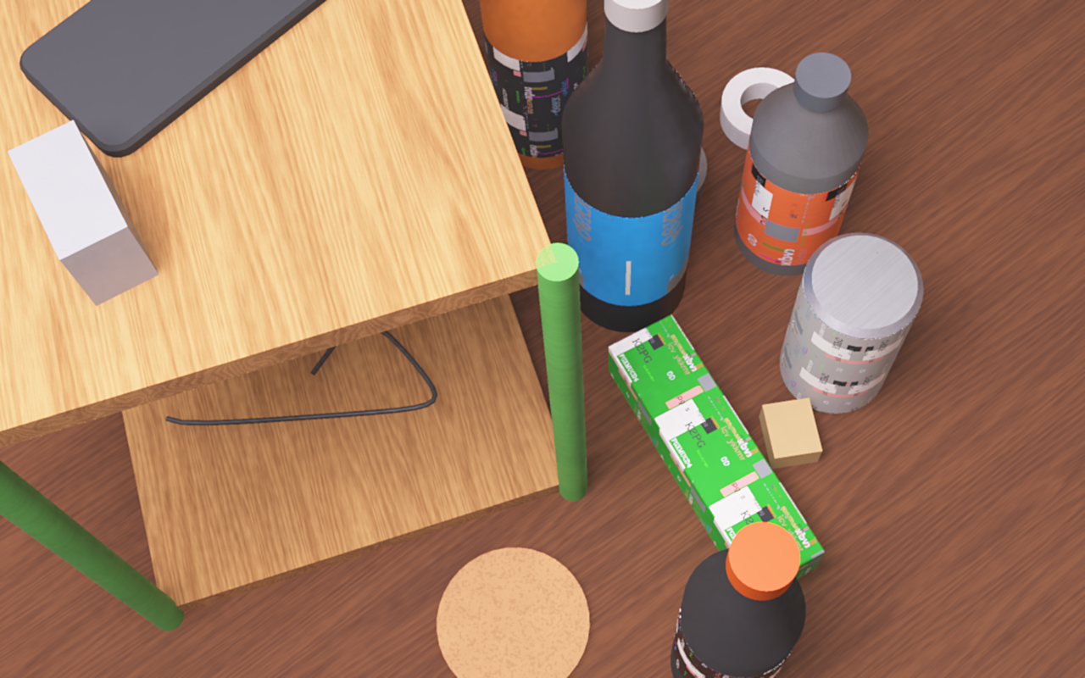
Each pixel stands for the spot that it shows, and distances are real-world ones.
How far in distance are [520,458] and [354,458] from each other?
0.103 m

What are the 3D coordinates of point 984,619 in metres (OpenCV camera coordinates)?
(0.258, 0.164, 0.787)

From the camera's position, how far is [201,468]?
2.726ft

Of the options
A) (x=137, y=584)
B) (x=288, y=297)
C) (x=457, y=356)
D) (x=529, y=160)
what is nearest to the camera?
(x=288, y=297)

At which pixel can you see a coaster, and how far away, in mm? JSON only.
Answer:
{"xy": [513, 617], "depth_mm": 795}

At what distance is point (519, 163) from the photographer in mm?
579

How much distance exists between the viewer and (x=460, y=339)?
2.820ft

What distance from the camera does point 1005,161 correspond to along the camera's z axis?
0.913m

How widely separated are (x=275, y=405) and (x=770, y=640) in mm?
363

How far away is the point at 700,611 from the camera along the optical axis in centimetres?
64.0

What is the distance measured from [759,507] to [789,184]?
0.189 metres

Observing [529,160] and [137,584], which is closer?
[137,584]

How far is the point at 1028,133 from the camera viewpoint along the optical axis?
0.921m

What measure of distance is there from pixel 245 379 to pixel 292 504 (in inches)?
3.58

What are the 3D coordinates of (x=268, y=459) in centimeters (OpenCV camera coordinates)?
(-16.9, 7.5, 83.1)

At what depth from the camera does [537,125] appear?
0.877 m

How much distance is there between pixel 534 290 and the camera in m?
0.888

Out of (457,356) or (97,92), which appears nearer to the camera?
(97,92)
